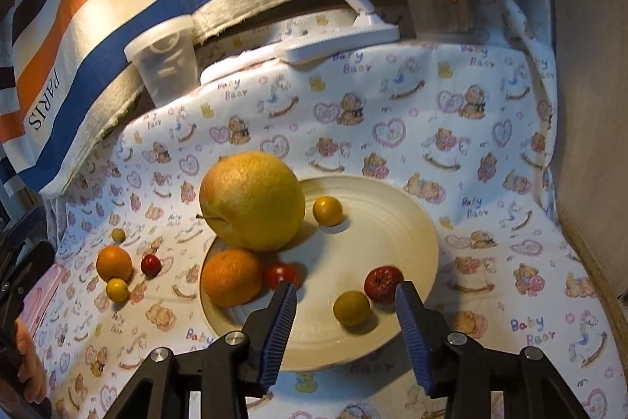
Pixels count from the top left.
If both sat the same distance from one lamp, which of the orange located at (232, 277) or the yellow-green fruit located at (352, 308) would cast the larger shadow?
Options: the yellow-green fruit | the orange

the orange

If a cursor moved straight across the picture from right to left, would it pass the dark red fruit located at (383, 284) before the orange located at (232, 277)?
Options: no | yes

yes

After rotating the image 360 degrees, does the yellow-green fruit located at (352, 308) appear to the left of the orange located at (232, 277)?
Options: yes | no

no

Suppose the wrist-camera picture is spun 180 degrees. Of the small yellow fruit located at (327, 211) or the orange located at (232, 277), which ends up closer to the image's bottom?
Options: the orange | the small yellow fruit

the small yellow fruit

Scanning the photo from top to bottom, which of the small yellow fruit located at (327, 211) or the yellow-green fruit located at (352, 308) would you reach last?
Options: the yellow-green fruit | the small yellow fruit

the yellow-green fruit

